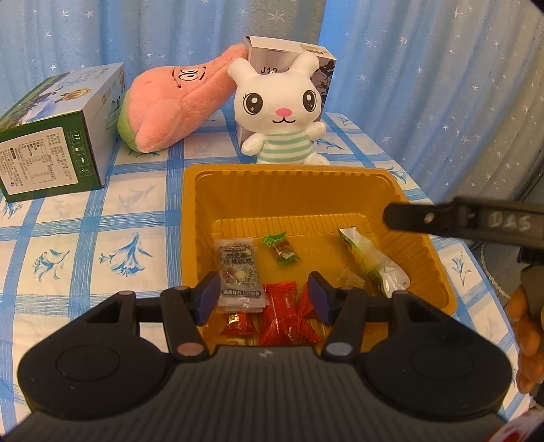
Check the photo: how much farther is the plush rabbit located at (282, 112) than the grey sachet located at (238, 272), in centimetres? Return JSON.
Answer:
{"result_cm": 7.3}
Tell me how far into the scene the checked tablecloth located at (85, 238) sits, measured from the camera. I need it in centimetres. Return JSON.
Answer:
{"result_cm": 25.6}
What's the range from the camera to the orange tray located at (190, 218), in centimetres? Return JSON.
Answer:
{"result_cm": 22.2}
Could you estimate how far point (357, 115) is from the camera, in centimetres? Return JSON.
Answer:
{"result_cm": 63.2}
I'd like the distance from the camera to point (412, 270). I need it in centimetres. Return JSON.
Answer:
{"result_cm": 26.5}
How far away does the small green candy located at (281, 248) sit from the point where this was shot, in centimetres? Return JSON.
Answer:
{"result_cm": 27.6}
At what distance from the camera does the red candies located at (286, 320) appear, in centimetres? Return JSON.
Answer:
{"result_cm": 20.7}
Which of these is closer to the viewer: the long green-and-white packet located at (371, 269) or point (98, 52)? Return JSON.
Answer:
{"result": "long green-and-white packet located at (371, 269)"}
